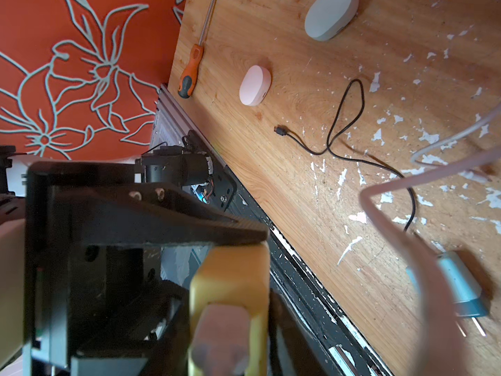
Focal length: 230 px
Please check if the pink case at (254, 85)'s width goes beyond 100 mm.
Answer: No.
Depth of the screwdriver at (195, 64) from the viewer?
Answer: 51.3 cm.
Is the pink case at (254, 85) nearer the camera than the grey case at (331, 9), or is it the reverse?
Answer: The grey case.
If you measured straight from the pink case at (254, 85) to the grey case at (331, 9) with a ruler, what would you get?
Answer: 13.4 cm.
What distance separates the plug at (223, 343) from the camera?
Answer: 6.4 cm.
